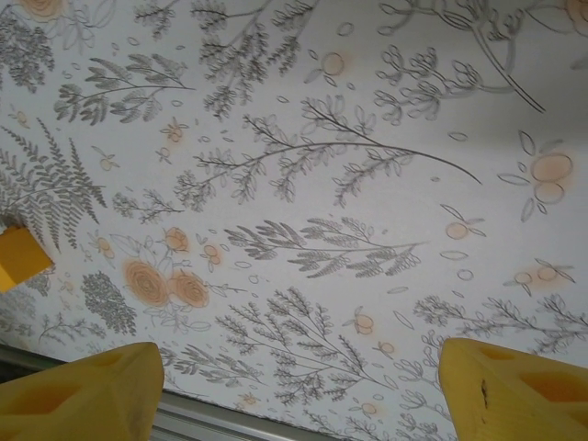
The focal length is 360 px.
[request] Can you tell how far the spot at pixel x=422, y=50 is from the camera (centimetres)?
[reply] ~13.5 centimeters
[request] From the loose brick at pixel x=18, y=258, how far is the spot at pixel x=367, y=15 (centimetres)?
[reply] ~31.1 centimeters
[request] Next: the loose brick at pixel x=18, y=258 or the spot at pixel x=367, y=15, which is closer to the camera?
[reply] The spot at pixel x=367, y=15
